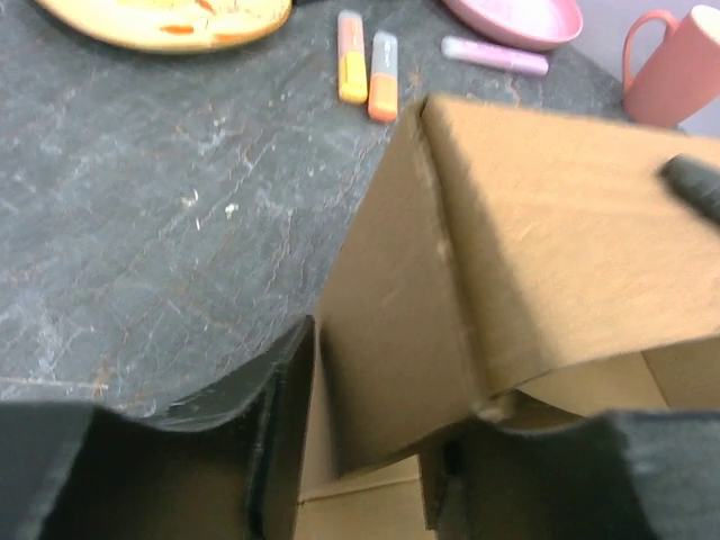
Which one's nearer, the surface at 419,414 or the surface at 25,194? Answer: The surface at 419,414.
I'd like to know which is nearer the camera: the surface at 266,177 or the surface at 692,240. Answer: The surface at 692,240.
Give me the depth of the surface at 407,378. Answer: Roughly 8.0 centimeters.
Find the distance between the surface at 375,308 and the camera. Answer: Roughly 9.8 centimeters.
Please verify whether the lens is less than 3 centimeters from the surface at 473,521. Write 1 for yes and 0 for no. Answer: 0
